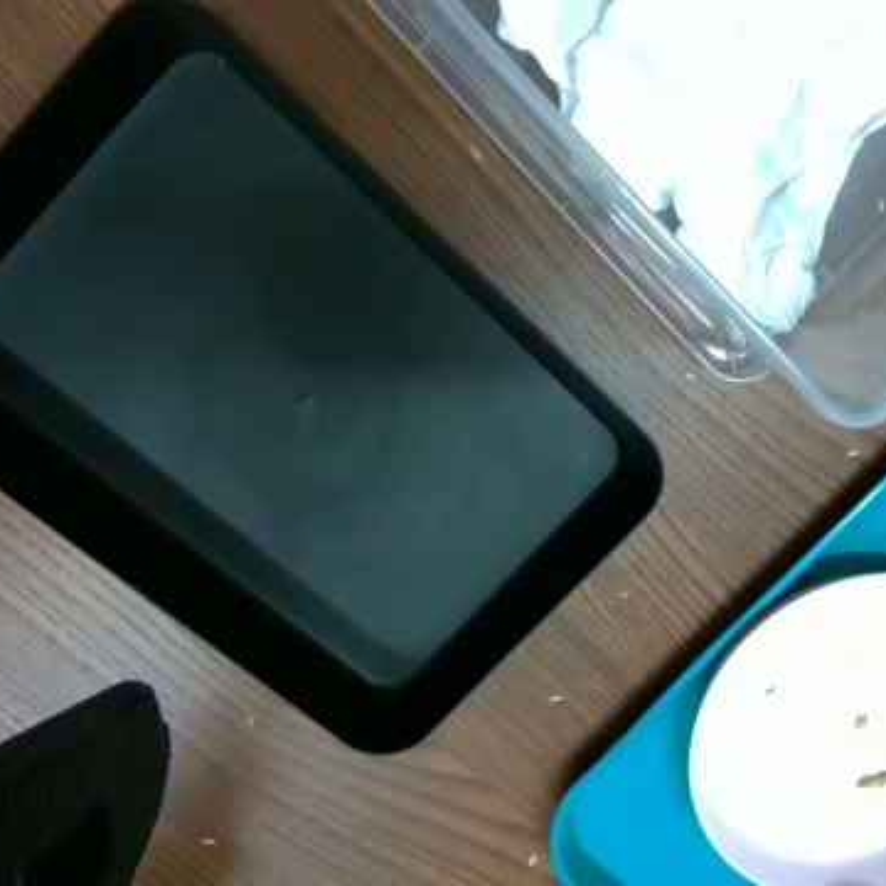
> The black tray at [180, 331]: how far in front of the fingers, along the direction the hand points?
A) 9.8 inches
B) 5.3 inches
A
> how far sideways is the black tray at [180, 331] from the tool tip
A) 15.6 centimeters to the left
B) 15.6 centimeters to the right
A
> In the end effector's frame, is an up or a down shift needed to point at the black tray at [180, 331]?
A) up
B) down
B
